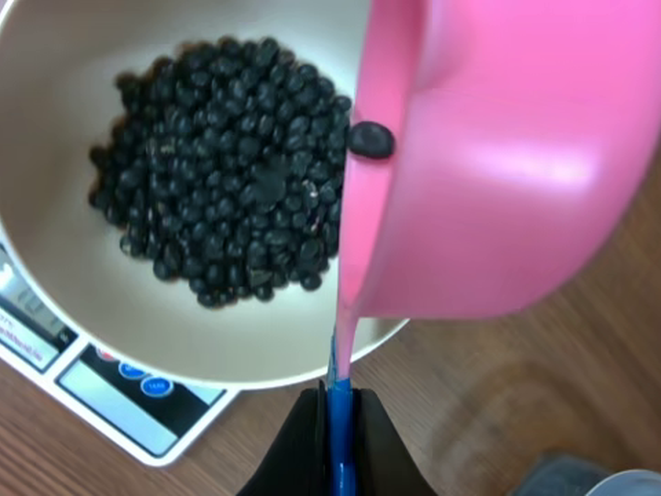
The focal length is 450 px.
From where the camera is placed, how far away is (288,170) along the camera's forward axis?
0.675 feet

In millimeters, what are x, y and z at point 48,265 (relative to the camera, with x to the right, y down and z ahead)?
(-94, 6, 150)

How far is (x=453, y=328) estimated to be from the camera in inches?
11.19

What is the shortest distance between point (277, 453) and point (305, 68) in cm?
18.0

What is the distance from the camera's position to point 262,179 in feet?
0.67

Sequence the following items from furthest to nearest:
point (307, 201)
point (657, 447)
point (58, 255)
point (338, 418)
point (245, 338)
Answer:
point (657, 447) → point (307, 201) → point (245, 338) → point (58, 255) → point (338, 418)

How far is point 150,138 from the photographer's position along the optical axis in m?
0.20

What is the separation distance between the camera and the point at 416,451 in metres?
0.28

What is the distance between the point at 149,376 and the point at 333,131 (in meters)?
0.15

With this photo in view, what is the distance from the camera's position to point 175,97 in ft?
0.64

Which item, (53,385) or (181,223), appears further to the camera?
(53,385)

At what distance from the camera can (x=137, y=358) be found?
0.484 ft

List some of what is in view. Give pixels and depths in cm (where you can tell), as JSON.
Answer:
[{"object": "tiny glossy black beads", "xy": [222, 181], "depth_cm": 19.9}, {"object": "pink plastic scoop", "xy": [510, 153]}, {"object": "round white bowl", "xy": [42, 200], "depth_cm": 16.0}]

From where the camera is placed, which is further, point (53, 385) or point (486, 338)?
point (486, 338)

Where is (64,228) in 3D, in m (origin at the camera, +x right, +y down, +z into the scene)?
(-0.100, -0.007, 0.168)

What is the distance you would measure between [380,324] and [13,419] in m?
0.20

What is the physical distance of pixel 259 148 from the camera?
7.99 inches

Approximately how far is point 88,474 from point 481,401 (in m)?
0.24
